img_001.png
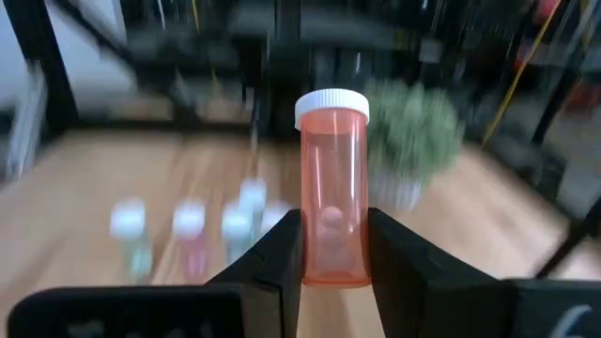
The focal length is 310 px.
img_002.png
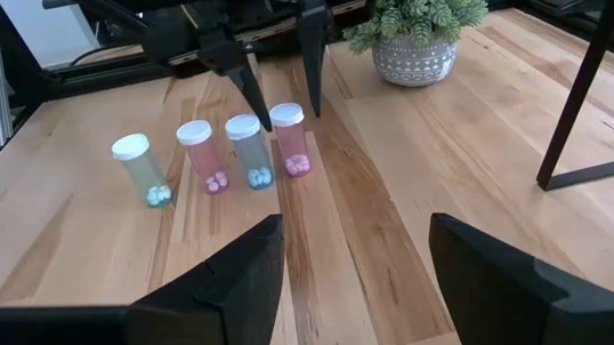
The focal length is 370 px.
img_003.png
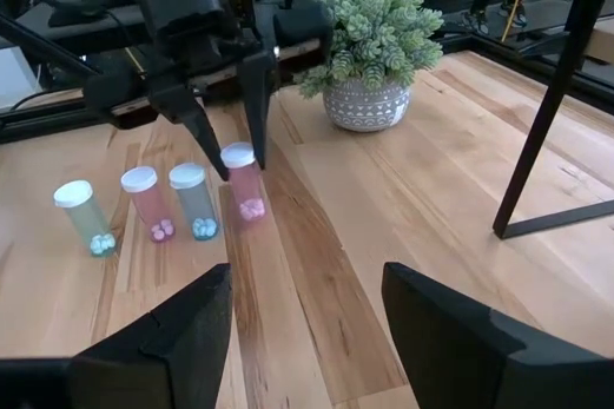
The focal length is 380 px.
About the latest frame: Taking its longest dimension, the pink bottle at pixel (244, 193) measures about 6.7 centimeters.
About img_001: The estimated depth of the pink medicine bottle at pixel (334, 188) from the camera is 9.9 centimeters.
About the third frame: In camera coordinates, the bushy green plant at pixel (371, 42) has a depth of 33.9 centimeters.
